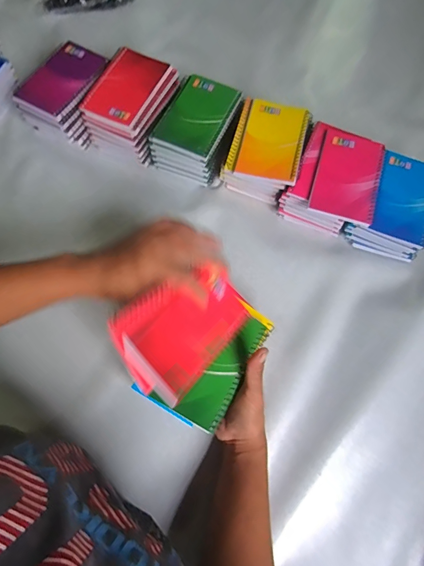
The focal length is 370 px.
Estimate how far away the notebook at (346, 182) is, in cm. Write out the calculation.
Edge pixels: (359, 135), (338, 218)
True span ≈ 11.3 cm
Span in the image = √((359 − 338)² + (218 − 135)²) = 86 px
Distance = focal length × true span ÷ span in the image = 370 × 11.3 ÷ 86 = 48.6 cm
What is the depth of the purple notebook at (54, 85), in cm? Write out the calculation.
Edge pixels: (91, 51), (32, 110)
True span ≈ 12.3 cm
Span in the image = √((91 − 32)² + (110 − 51)²) = 83 px
Distance = focal length × true span ÷ span in the image = 370 × 12.3 ÷ 83 = 54.8 cm
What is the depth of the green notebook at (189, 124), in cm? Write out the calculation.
Edge pixels: (214, 80), (177, 151)
True span ≈ 11.2 cm
Span in the image = √((214 − 177)² + (151 − 80)²) = 80 px
Distance = focal length × true span ÷ span in the image = 370 × 11.2 ÷ 80 = 51.8 cm
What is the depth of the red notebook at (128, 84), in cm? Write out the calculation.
Edge pixels: (151, 57), (104, 124)
True span ≈ 11.7 cm
Span in the image = √((151 − 104)² + (124 − 57)²) = 82 px
Distance = focal length × true span ÷ span in the image = 370 × 11.7 ÷ 82 = 52.8 cm
